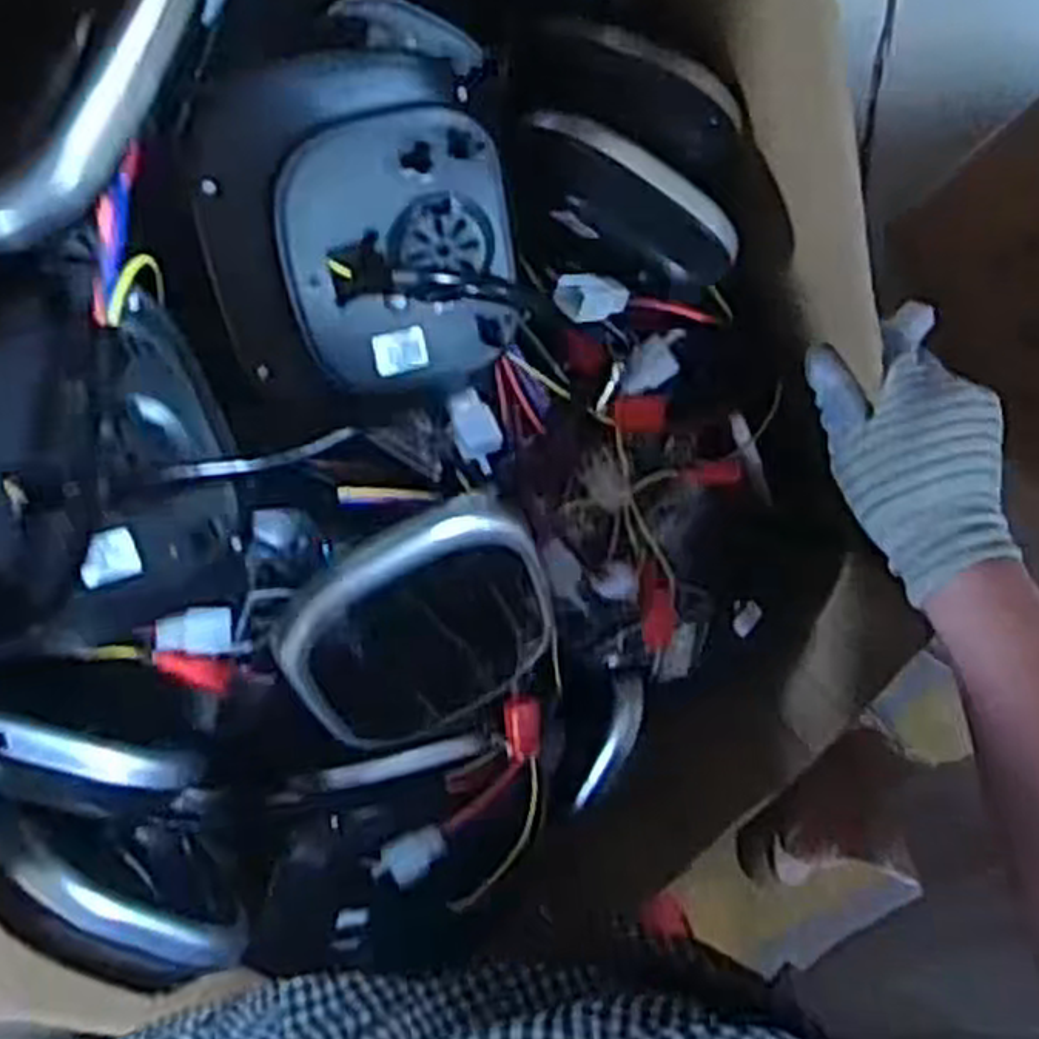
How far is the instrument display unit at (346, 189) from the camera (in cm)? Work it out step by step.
Edges: (334, 50), (334, 420)
Real size ≈ 14.8 cm
Size in the image = 420 - 50 = 370 px
Focal length ≈ 1130 px
Distance = focal length × real size / size in the image = 1130 × 14.8 / 370 = 45.2 cm
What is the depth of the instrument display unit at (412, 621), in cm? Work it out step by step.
Edges: (303, 705), (538, 551)
Real size ≈ 12.7 cm
Size in the image = √((538 - 303)² + (705 - 551)²) = 281 px
Distance = focal length × real size / size in the image = 1130 × 12.7 / 281 = 51.1 cm
